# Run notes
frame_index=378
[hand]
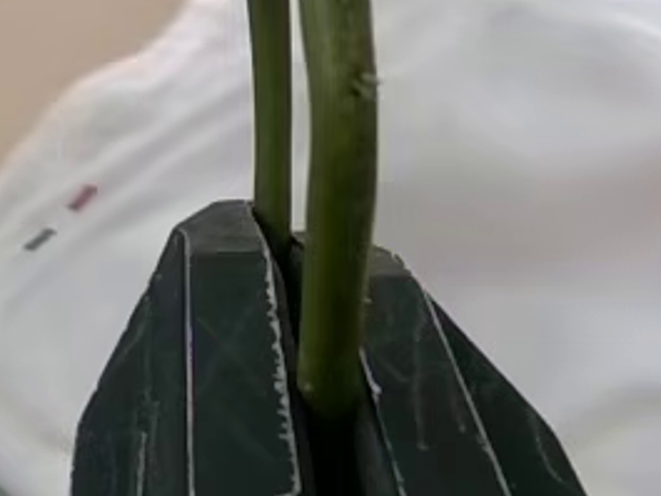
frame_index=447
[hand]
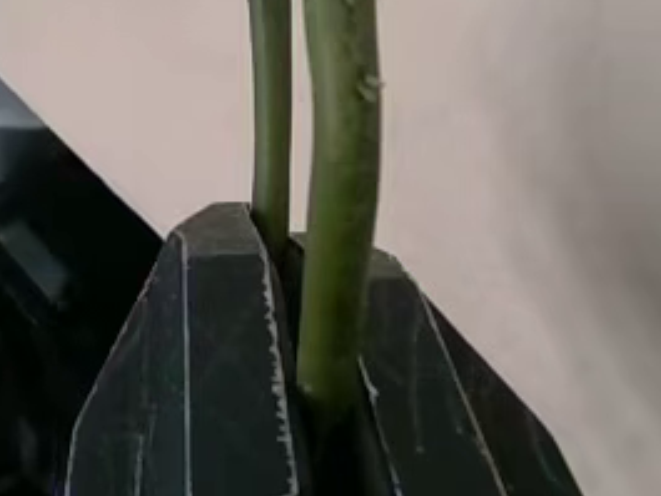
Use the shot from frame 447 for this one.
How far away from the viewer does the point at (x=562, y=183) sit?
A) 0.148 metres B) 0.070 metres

A

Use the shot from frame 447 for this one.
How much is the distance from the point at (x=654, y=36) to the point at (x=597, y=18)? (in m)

0.008 metres

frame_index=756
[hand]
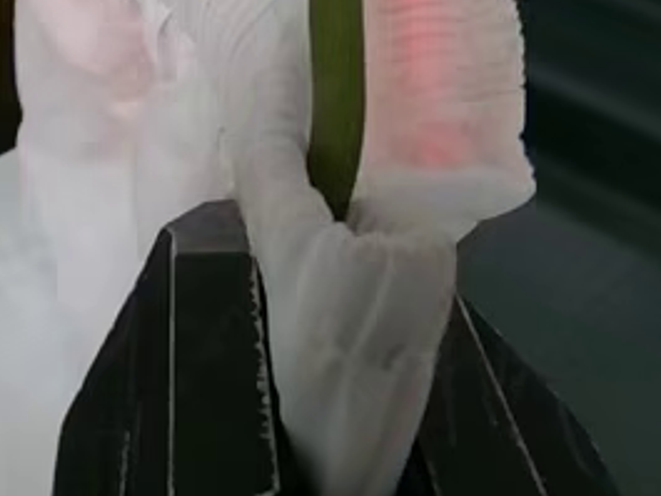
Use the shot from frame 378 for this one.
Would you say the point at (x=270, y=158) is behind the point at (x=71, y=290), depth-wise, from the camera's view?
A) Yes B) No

B

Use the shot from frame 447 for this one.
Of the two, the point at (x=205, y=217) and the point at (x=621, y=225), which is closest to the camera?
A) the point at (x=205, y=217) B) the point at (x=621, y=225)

A

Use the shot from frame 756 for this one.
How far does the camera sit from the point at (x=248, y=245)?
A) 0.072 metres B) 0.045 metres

A

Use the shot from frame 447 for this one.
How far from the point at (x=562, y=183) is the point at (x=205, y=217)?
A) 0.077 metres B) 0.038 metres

A

